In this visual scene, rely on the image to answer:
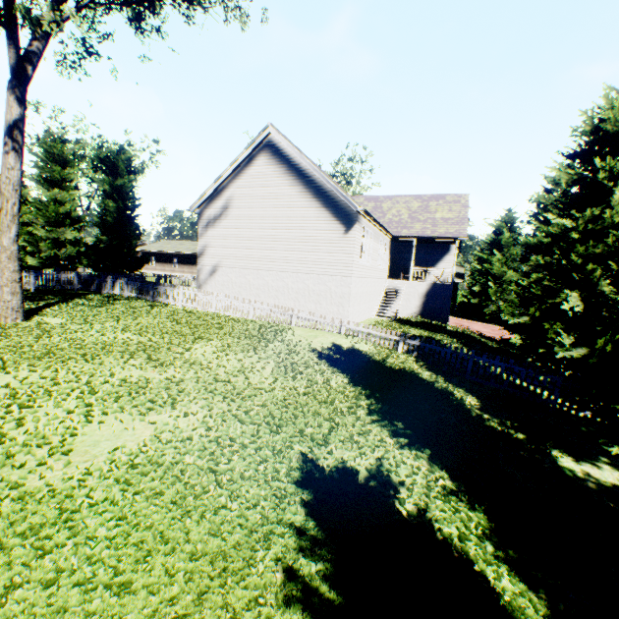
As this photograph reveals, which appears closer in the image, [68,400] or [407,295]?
[68,400]

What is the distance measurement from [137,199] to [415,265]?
2499 cm

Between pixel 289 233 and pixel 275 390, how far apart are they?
449 inches

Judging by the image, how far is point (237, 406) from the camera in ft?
22.1

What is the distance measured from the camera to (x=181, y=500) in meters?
4.11

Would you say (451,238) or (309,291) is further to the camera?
(451,238)

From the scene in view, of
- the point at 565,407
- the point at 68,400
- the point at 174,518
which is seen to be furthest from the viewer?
the point at 565,407

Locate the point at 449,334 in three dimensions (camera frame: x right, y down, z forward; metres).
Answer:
(7.44, 1.31, 16.67)

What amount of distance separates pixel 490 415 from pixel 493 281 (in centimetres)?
2825

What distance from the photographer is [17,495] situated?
12.4ft

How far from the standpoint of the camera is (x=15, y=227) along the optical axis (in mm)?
11157

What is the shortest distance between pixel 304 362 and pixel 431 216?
20710mm

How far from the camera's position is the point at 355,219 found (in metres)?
15.9

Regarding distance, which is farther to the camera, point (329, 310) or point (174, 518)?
point (329, 310)

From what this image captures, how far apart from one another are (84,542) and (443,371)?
37.8ft

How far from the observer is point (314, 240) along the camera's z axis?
1682cm

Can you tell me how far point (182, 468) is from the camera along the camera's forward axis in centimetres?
466

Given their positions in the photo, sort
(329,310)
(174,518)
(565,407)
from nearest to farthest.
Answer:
(174,518) < (565,407) < (329,310)

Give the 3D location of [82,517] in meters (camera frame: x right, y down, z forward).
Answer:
(-2.63, 2.40, 3.67)

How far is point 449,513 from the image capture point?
4.84 meters

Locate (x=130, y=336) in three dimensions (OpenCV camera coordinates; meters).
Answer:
(-6.17, 0.92, 10.87)

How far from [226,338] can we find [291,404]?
17.5 feet

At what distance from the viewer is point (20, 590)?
2.91m
